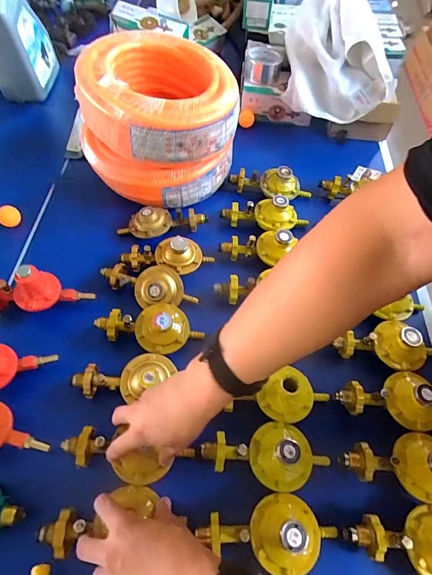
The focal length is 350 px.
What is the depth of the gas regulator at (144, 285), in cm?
59.8
